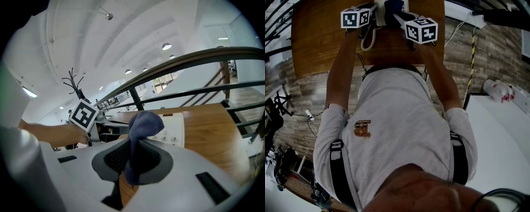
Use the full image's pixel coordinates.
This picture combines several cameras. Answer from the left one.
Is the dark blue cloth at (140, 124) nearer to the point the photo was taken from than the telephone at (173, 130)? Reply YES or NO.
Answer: YES
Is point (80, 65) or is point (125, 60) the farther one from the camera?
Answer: point (125, 60)
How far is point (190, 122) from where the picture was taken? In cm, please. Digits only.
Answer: 21.7
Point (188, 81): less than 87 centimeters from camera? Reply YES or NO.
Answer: NO
